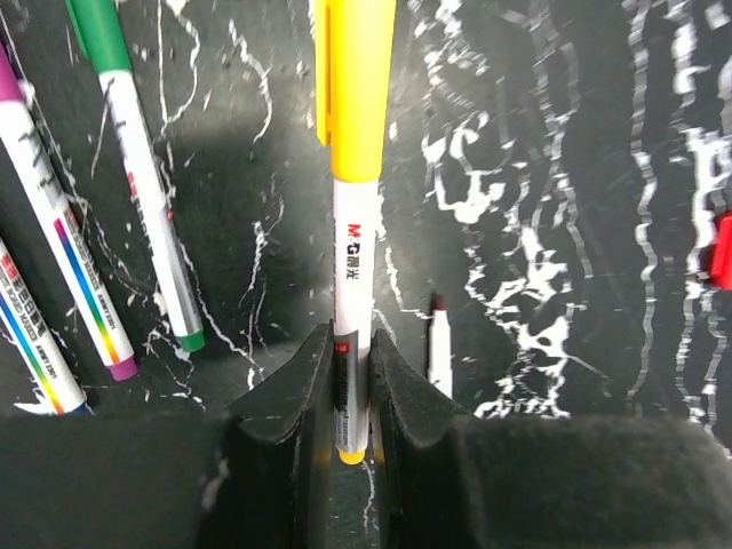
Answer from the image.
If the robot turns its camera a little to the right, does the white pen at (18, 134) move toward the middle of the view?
no
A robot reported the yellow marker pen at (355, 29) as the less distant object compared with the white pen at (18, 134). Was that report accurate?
yes
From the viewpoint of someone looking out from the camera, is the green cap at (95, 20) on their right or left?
left
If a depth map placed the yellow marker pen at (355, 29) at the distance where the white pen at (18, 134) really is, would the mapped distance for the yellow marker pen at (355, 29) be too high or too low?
too high
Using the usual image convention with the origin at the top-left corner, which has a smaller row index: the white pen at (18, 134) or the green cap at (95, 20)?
the green cap
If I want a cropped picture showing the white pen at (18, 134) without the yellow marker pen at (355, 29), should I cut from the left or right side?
right
